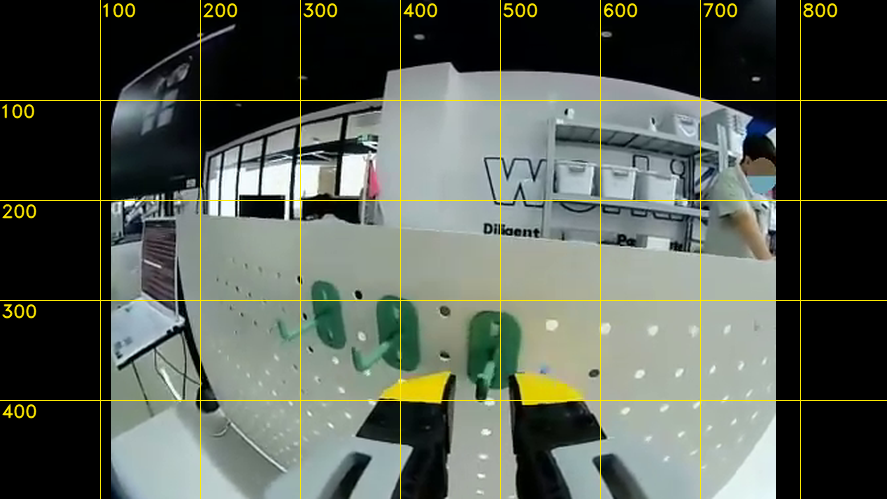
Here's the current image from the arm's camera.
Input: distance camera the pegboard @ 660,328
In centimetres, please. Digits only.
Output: 9.9
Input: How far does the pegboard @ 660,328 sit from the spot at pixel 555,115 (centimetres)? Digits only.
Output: 269.5
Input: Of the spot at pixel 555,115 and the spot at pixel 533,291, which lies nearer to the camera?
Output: spot at pixel 533,291
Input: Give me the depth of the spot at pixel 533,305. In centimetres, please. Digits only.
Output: 11.9
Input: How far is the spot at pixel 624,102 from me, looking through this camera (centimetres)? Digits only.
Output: 201.9
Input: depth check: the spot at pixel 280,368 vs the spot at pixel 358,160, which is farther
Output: spot at pixel 358,160
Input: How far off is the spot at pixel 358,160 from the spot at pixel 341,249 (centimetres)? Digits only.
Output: 378.5
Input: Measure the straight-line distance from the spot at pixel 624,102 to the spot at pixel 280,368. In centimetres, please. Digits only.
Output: 302.6
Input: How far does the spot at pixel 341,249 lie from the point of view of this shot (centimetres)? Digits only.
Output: 14.9
